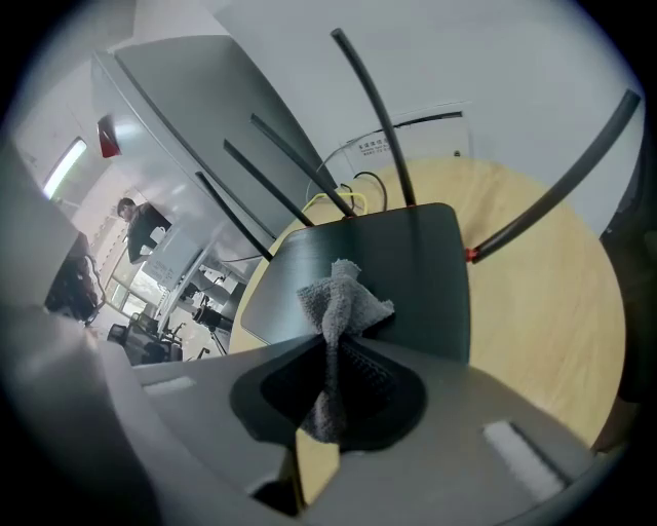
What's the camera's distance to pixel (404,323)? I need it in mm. About 93 mm.
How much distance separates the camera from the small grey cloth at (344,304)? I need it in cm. About 10.3 cm.
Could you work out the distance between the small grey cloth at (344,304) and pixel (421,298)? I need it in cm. About 5.4 cm.
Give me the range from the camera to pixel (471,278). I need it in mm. About 116 mm.
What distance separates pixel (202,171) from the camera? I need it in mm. About 269 mm.
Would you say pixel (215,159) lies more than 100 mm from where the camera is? Yes.
